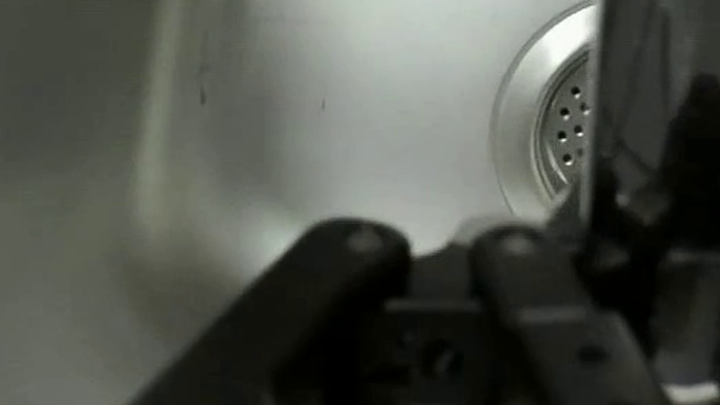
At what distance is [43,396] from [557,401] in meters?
0.243

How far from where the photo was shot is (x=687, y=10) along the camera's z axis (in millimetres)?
134

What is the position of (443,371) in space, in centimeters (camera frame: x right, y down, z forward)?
(1.0, 1.9, 12.0)

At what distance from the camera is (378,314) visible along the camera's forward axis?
114 mm

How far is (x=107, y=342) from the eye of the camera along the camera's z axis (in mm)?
349

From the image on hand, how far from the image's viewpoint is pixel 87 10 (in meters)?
0.344

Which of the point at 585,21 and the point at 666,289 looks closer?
the point at 666,289

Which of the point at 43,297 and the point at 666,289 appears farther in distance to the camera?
the point at 43,297

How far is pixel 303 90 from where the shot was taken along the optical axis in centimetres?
40.4

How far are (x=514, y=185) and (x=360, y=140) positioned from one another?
6.4 cm

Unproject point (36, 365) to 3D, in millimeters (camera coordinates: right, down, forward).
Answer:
(-94, 47, 311)

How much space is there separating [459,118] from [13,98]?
0.562 feet

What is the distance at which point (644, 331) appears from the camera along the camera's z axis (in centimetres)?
10.2

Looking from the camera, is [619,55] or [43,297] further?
[43,297]

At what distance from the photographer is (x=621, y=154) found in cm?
14.1

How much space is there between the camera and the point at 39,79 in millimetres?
317

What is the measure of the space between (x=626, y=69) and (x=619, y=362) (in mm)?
56

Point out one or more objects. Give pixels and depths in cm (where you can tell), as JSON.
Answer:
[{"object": "shiny metal faucet", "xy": [711, 51], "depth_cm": 13.3}, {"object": "drain", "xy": [565, 122]}]
